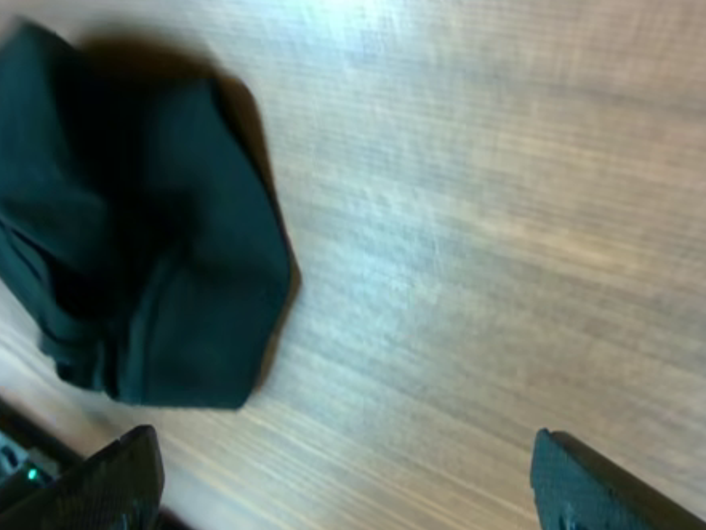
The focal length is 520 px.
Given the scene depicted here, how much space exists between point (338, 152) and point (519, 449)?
0.138 metres

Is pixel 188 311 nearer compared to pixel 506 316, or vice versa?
pixel 506 316

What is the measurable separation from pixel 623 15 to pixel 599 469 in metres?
0.112

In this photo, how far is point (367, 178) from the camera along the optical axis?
0.189 meters

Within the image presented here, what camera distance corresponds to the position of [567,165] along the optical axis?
15.2 centimetres

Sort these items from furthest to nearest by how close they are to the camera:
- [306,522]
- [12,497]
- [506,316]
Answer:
[12,497]
[306,522]
[506,316]

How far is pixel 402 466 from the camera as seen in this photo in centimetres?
25.3

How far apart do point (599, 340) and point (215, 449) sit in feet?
0.867

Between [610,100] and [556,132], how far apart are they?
0.053 ft

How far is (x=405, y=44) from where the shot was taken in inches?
6.31

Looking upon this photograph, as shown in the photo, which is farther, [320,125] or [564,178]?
[320,125]

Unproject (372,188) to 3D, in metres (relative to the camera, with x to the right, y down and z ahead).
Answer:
(0.007, -0.028, 0.190)

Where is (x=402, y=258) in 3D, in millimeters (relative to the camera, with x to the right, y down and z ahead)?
(19, -2, 197)

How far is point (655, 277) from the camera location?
15.3cm

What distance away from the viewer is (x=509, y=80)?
0.491 feet

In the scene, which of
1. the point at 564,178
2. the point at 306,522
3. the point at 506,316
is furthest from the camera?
the point at 306,522

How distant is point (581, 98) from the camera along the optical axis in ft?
0.466

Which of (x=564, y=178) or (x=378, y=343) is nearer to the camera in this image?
(x=564, y=178)

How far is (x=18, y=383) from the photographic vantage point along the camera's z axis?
0.497m

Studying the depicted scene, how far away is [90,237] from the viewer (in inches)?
8.70

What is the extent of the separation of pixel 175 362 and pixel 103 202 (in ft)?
0.277

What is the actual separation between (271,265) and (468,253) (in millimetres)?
91

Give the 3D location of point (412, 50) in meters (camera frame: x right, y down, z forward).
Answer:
(0.018, -0.067, 0.160)
